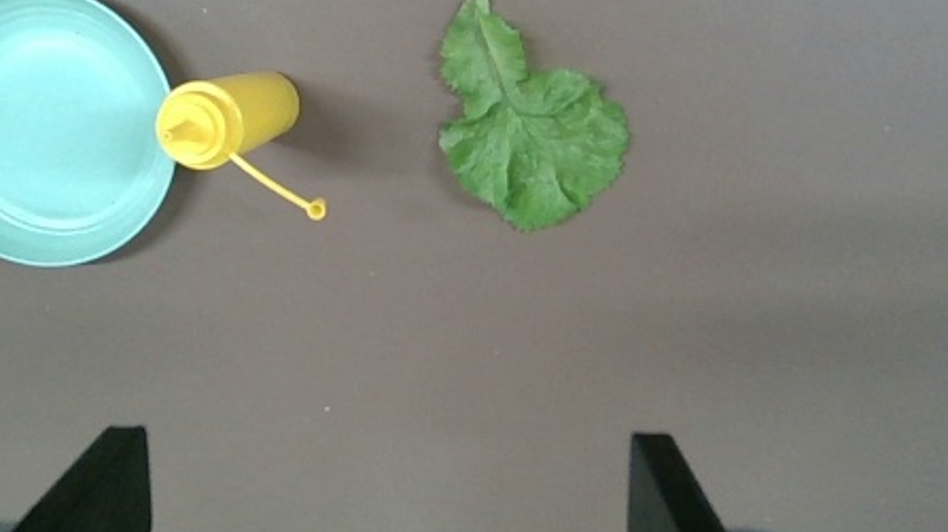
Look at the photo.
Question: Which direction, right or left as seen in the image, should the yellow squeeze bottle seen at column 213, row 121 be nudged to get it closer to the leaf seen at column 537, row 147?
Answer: right

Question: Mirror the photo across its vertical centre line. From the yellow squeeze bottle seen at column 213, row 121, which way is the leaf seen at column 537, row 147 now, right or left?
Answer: left

